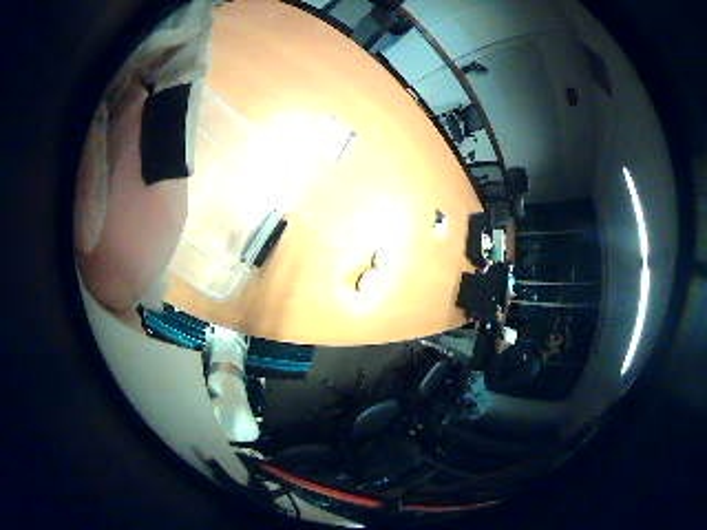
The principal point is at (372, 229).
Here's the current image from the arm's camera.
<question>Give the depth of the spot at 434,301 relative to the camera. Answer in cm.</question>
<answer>93.4</answer>
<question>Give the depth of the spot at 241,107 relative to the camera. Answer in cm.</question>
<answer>34.6</answer>
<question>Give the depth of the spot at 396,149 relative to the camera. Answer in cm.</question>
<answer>76.4</answer>
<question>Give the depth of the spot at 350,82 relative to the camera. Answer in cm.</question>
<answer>60.5</answer>
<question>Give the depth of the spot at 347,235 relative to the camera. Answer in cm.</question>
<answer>57.8</answer>
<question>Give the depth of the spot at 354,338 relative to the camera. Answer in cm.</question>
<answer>57.0</answer>
